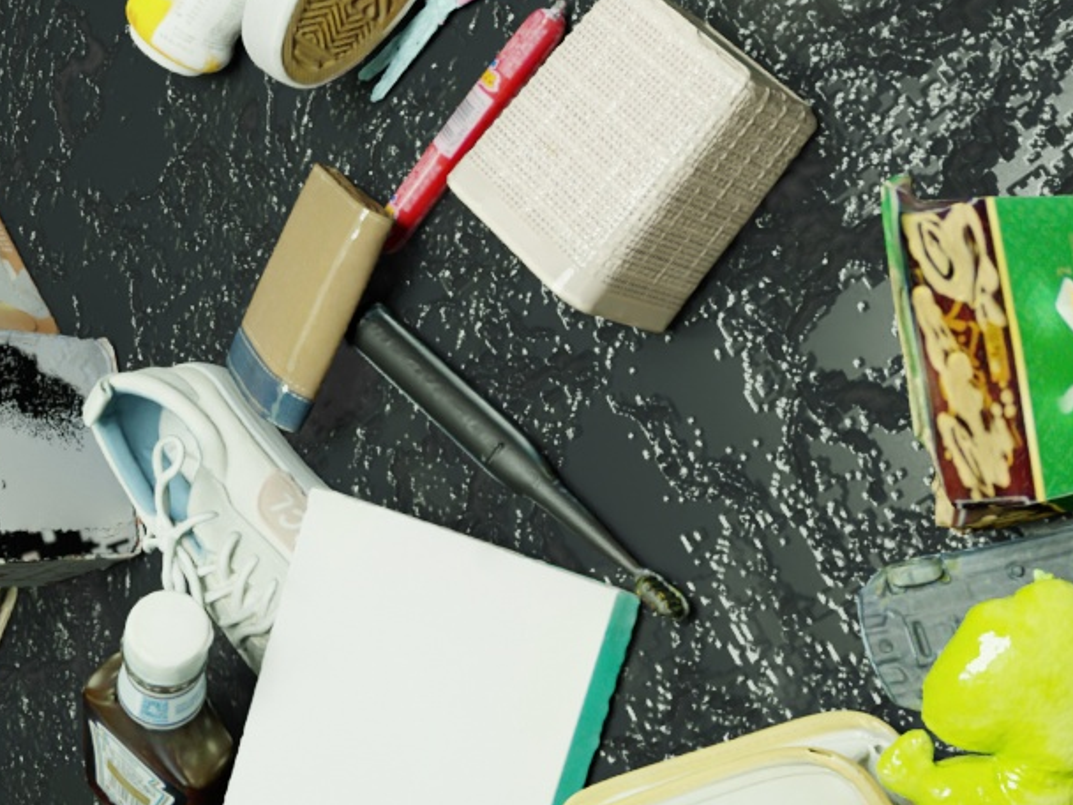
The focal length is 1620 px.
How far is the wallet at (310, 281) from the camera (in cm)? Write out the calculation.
Edges: (357, 187), (257, 405)
True span ≈ 11.7 cm
Apparent span = √((357 − 257)² + (405 − 187)²) = 240 px
Distance from the camera = focal length × true span ÷ apparent span = 1620 × 11.7 ÷ 240 = 79.0 cm
